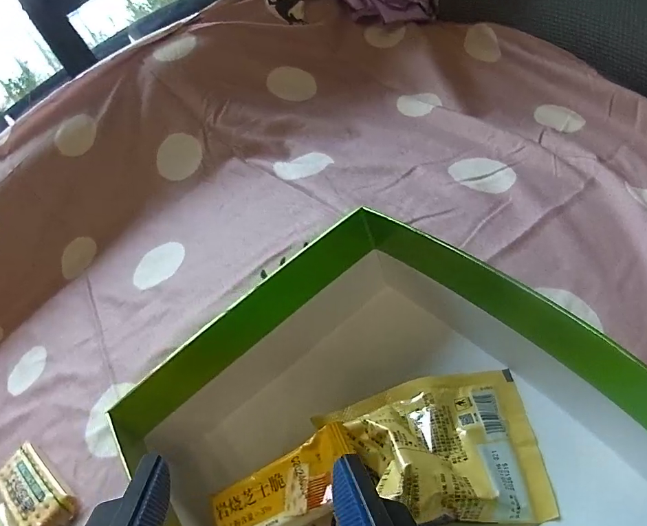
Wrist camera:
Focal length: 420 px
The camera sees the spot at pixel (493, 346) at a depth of 23 centimetres.
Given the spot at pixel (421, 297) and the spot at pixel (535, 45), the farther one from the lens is the spot at pixel (535, 45).
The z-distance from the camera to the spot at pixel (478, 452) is 18 centimetres.
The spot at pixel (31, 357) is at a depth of 40 centimetres.
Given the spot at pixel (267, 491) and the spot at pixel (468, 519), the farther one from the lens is the spot at pixel (267, 491).
